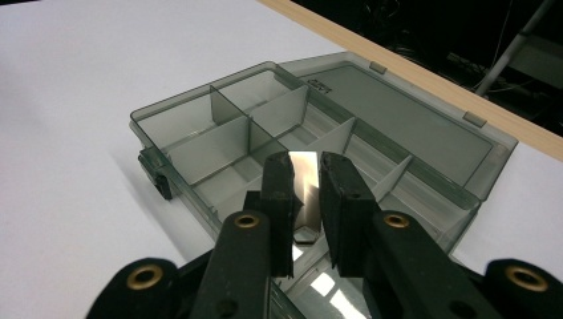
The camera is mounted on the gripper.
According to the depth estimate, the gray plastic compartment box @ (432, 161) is 24.8 cm from the camera.
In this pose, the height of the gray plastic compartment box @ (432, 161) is 4.3 cm.
